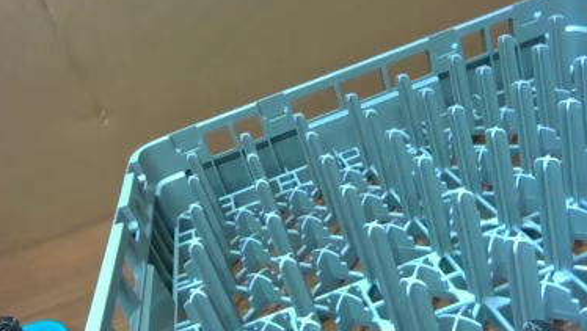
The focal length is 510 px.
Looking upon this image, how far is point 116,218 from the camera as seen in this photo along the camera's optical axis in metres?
0.377

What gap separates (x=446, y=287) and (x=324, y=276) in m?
0.091

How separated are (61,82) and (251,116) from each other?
22.4 cm

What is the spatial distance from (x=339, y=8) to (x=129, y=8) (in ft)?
0.765

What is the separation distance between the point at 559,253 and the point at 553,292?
35 millimetres

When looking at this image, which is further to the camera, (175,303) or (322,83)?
(322,83)

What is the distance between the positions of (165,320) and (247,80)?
307mm

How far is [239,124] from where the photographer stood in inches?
21.94

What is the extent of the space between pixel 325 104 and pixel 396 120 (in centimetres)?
9.8

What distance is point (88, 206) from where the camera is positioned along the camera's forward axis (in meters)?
0.626

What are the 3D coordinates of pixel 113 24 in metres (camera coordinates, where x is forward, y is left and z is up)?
(0.543, 0.196, 0.154)

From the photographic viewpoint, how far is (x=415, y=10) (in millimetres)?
596

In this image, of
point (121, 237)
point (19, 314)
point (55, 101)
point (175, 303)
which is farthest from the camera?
point (55, 101)

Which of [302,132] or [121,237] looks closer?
[121,237]

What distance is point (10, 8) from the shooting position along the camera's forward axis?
1.699ft

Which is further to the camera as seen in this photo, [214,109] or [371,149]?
[214,109]

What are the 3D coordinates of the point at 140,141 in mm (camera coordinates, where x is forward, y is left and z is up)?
(603, 184, 28)

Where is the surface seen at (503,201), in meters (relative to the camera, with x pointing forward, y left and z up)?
(0.373, -0.150, -0.026)

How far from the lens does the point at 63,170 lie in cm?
60.1

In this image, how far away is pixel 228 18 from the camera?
0.562m

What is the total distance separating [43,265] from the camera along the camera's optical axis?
22.45 inches

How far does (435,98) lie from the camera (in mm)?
457

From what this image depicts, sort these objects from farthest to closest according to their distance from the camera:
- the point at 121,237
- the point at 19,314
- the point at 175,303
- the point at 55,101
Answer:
the point at 55,101 → the point at 19,314 → the point at 175,303 → the point at 121,237
